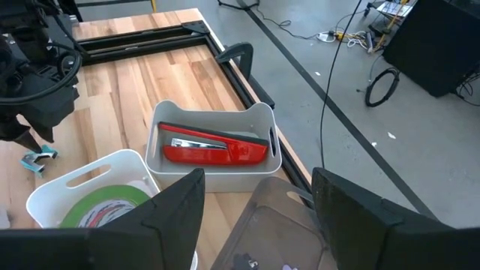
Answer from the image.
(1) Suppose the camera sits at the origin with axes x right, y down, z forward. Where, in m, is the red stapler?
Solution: 0.010, 0.025, 0.404
